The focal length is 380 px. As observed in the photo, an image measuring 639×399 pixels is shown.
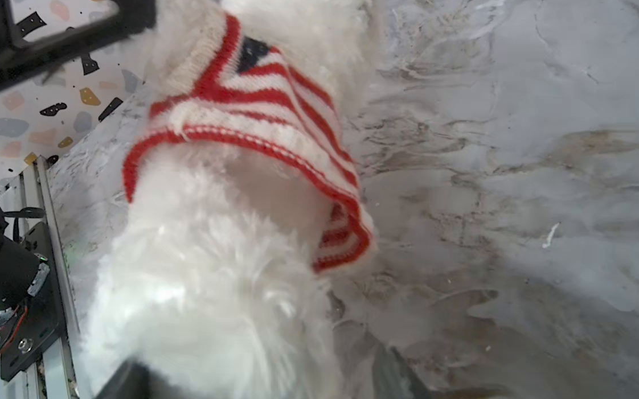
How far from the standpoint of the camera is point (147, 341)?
9.0 cm

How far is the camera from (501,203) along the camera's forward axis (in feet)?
0.939

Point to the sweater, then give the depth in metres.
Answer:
(257, 104), 0.159 metres

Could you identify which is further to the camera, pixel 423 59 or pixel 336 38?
pixel 423 59

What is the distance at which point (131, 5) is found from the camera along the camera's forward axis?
5.67 inches

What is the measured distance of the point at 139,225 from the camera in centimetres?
11.8

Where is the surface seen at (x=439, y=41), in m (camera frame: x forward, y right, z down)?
(0.400, 0.121, -0.153)

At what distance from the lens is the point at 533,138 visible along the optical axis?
0.305m

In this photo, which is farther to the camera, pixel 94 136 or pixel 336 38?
pixel 94 136

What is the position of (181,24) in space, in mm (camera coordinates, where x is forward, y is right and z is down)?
(156, -61, -73)

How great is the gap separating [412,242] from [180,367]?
0.224m

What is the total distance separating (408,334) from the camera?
261mm

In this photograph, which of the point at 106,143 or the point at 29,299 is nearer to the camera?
the point at 29,299

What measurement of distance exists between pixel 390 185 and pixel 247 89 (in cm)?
18.8

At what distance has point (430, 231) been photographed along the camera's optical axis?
29.2 cm

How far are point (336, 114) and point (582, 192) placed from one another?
0.169 m

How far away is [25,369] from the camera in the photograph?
0.358 meters

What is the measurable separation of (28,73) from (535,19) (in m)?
0.406
